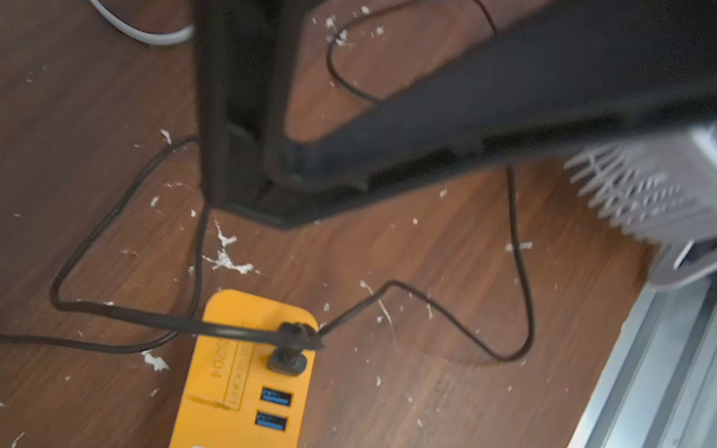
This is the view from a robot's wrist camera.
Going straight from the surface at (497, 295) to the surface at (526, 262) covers three centimetres.
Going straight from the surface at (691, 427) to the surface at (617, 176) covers fifteen centimetres.
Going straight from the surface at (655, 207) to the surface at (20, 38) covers thirty-seven centimetres.
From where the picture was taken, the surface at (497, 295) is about twenty-seven centimetres away.
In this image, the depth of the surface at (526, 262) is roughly twenty-nine centimetres.
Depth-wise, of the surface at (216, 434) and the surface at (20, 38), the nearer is the surface at (216, 434).
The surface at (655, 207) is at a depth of twenty-seven centimetres.
